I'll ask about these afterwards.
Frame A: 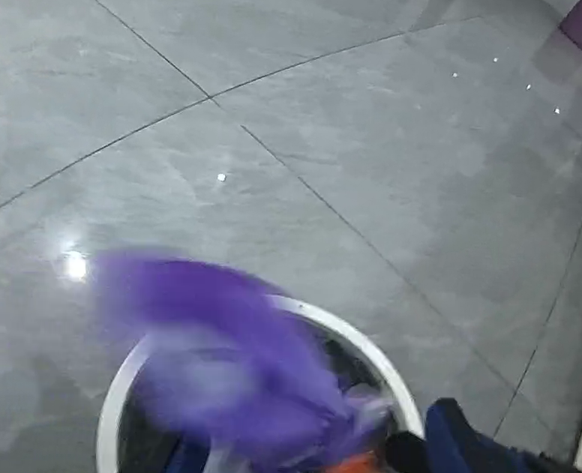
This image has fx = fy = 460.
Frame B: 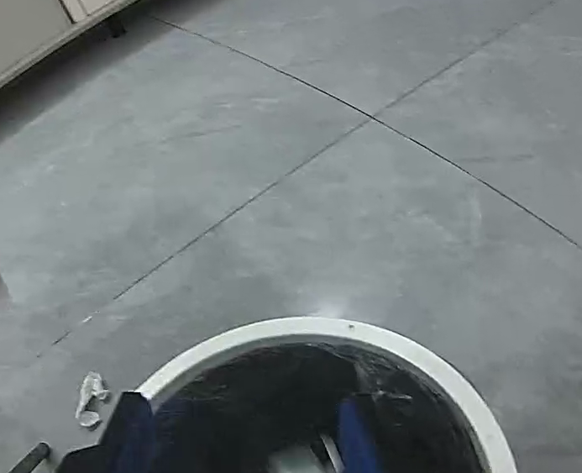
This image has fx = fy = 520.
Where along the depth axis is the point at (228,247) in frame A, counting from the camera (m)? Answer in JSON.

{"result_m": 0.700}

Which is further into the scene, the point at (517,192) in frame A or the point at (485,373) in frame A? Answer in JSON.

{"result": "point at (517,192) in frame A"}

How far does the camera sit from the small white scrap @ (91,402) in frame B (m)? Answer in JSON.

{"result_m": 0.620}

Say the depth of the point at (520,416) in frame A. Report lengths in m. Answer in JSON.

{"result_m": 0.707}

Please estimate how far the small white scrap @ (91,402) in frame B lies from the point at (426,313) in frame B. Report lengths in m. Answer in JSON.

{"result_m": 0.444}

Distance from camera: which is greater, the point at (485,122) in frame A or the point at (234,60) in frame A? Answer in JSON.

{"result": "point at (485,122) in frame A"}

